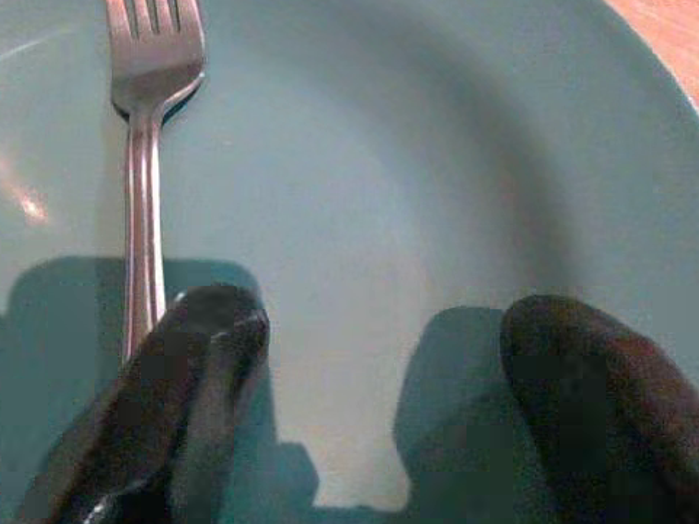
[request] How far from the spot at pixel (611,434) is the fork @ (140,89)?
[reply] 0.110 meters
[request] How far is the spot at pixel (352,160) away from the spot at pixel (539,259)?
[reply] 0.043 meters
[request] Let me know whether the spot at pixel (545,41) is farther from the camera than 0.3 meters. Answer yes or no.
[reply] No
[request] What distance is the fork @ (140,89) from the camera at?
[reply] 0.126 meters
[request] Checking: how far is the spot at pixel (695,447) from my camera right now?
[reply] 0.063 meters
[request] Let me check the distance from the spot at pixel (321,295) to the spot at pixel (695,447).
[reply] 0.068 meters
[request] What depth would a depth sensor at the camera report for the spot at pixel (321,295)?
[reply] 0.114 meters
